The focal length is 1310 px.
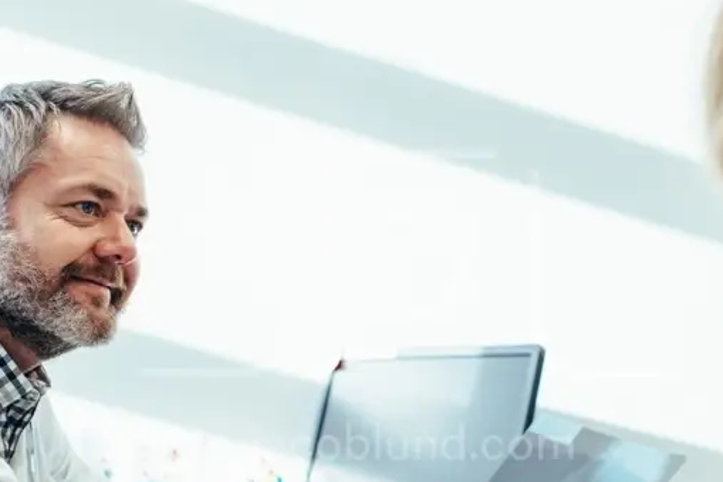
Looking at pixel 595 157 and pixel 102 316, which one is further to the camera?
pixel 595 157

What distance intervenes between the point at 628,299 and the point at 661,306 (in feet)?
0.20

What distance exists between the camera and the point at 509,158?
2393 mm

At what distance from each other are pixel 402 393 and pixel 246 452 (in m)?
0.37

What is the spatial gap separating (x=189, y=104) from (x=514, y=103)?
59cm

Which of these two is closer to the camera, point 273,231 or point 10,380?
point 10,380

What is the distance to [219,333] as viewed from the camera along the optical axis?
2391mm

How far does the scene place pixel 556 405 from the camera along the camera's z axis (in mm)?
2359

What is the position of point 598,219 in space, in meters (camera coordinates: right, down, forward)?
(0.43, -0.04, 2.38)

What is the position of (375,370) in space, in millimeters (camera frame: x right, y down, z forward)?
(24, 221, 2226)

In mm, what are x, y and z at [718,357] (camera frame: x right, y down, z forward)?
(650, 212, 2356)

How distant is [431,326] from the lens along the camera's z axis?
2385 millimetres

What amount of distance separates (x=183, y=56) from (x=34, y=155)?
814 mm

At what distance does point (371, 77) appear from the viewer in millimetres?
2407

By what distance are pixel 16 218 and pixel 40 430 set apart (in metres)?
0.33

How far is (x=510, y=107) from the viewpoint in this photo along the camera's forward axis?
240 centimetres

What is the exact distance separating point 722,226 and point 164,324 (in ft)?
3.41

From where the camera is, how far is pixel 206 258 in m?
2.40

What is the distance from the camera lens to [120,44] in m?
2.40

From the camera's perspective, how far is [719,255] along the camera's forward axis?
93.8 inches

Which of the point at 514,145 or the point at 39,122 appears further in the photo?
the point at 514,145
